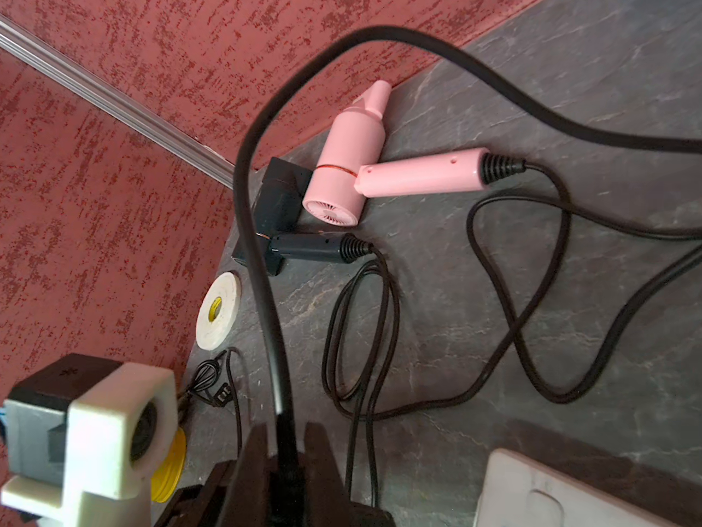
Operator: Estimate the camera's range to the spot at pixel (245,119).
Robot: 629 mm
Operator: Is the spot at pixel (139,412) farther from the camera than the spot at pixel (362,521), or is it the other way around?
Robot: the spot at pixel (362,521)
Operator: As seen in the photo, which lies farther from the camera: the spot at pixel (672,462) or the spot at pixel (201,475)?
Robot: the spot at pixel (201,475)
